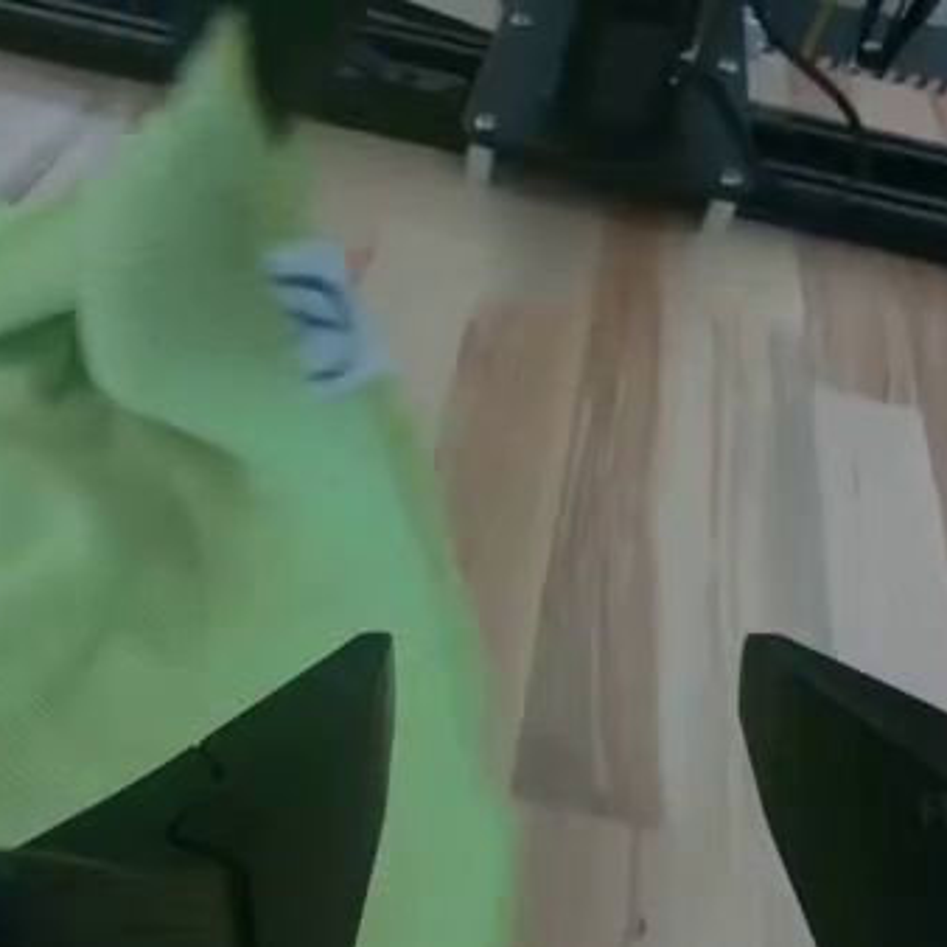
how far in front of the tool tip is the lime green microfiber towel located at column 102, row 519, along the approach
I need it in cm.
13.0 cm
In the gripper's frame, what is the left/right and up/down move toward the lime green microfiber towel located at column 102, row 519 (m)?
0.113 m left; 0.032 m down
